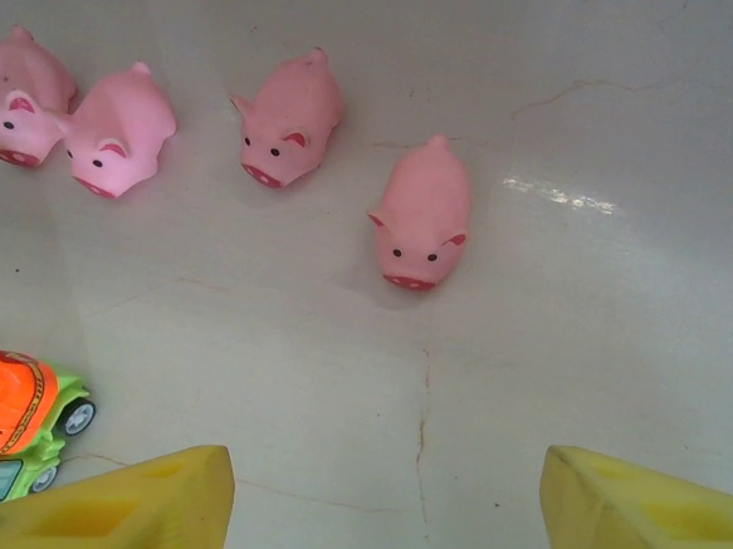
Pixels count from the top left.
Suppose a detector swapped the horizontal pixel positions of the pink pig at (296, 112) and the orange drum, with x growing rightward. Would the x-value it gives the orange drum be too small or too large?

Too large.

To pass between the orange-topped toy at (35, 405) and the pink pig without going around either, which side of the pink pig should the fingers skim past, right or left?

Left.

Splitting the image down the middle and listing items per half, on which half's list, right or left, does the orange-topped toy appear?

Left.

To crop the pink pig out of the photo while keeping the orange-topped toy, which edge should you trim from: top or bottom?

Top.

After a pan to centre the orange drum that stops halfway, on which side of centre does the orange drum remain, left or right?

Left.

